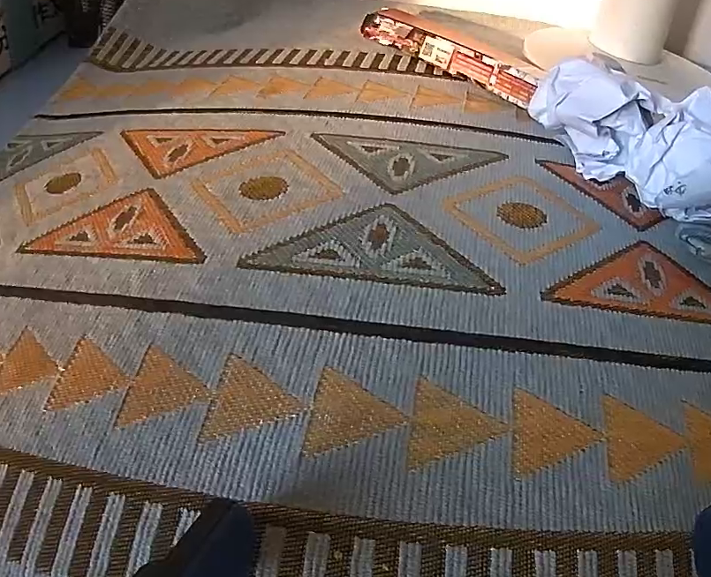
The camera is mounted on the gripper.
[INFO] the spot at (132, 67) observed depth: 30.1 cm
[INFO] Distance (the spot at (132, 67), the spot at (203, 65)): 5.2 cm
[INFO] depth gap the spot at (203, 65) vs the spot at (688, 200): 12.5 cm
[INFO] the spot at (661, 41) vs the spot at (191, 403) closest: The spot at (191, 403)
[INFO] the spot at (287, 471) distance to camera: 12.4 cm
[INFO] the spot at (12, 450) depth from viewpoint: 12.6 cm
